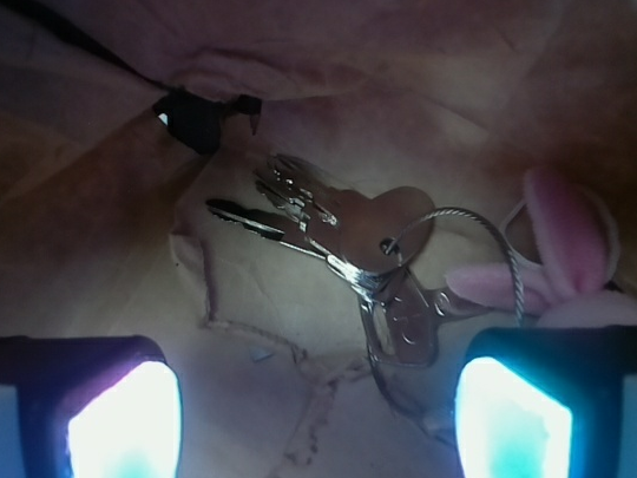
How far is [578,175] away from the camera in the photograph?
3.91 inches

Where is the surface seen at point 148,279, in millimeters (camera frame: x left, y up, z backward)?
(57, -13, -127)

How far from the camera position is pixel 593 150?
0.302 ft

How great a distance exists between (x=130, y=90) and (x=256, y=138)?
5.3cm

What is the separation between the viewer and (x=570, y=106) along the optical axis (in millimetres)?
87

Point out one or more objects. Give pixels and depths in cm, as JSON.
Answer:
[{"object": "brown paper bag", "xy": [89, 235], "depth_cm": 12.6}, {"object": "shiny silver keys", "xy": [355, 240], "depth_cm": 11.9}]

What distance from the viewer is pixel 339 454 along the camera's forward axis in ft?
0.344

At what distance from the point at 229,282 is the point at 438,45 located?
87 mm

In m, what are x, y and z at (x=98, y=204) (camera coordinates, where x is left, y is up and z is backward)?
(0.074, 0.011, -0.127)

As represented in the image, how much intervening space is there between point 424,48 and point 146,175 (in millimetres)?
99

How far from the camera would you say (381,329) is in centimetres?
11.3

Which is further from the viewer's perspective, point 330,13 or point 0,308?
point 0,308

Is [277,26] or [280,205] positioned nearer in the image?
[277,26]

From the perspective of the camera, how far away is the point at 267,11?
0.232 feet

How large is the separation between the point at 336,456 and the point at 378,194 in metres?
0.077

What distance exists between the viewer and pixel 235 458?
10.6 cm

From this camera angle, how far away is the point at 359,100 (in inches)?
4.57
